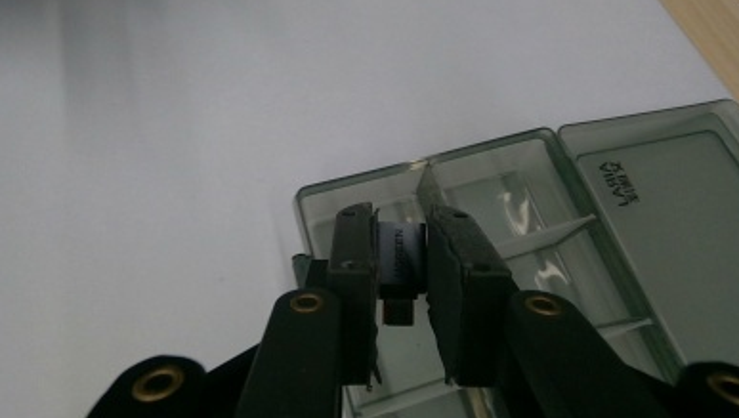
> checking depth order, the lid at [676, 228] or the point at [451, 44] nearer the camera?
The lid at [676, 228]
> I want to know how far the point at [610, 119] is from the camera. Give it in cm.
22.5 cm
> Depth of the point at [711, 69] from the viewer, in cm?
27.3 cm
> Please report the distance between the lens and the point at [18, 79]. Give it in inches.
9.9 in
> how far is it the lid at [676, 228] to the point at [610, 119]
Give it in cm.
6.9 cm
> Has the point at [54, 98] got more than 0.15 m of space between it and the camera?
Yes
